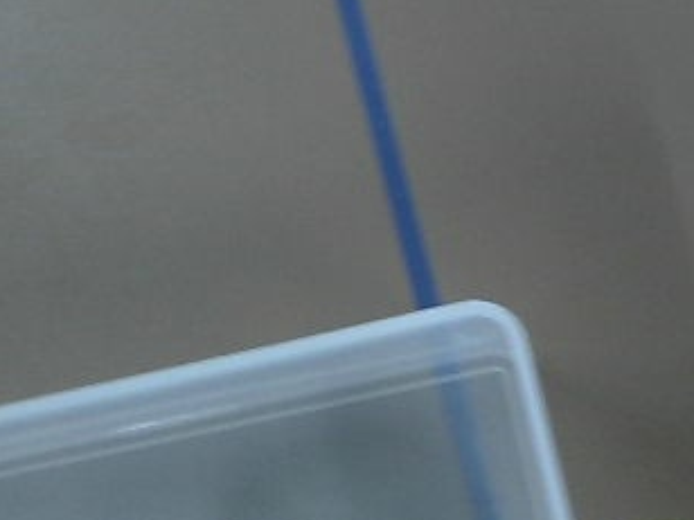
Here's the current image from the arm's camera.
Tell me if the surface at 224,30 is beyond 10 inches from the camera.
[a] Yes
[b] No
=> a
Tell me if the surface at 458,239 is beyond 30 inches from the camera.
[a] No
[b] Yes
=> a
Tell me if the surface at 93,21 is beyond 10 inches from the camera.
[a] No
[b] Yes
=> b
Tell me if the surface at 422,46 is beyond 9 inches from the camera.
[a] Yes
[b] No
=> a
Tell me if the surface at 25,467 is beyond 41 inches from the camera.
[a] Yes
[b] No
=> b
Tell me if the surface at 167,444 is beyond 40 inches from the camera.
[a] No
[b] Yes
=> a
